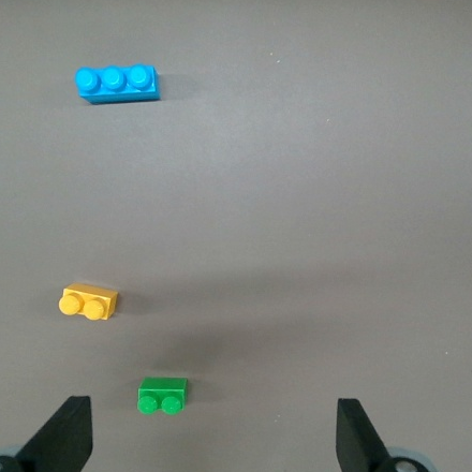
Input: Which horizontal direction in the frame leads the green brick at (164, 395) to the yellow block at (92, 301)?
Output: left
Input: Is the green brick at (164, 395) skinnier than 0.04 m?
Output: no
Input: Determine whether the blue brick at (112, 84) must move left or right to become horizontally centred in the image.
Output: right
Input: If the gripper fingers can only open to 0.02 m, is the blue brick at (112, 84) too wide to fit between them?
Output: yes
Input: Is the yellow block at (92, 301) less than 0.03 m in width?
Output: no
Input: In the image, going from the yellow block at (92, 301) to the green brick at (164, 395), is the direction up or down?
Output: down
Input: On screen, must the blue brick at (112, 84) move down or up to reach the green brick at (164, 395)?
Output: down
